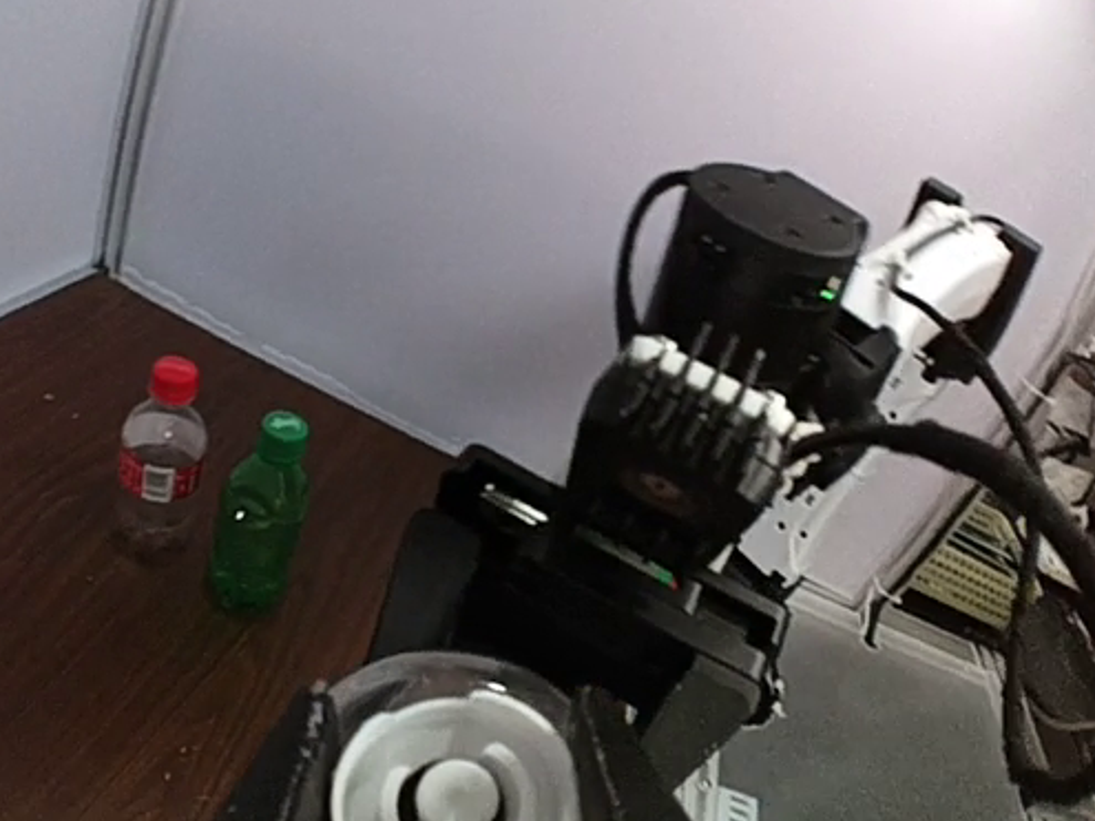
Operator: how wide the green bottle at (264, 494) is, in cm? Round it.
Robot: ~5cm.
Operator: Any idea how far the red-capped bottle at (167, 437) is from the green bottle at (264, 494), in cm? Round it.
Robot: ~8cm.
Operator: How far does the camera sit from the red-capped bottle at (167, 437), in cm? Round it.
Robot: ~47cm.
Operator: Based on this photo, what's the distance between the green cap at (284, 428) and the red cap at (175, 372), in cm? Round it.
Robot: ~8cm.
